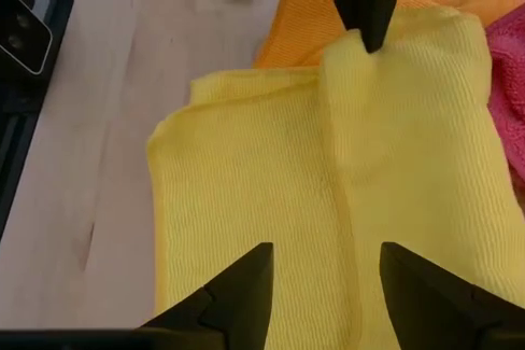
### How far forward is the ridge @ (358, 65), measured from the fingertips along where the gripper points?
0.104 meters

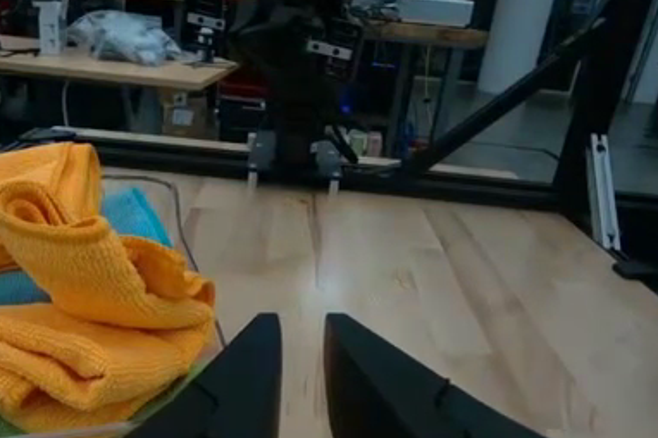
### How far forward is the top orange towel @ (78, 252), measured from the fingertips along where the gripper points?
0.099 meters

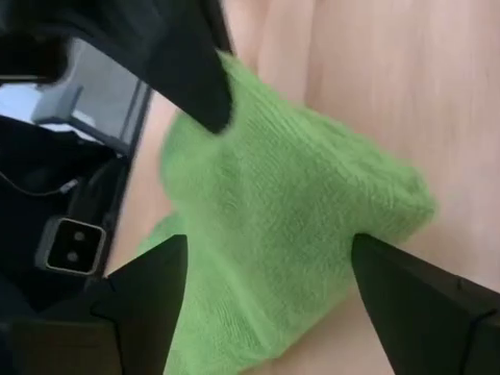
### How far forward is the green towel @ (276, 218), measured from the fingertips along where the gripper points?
0.014 meters

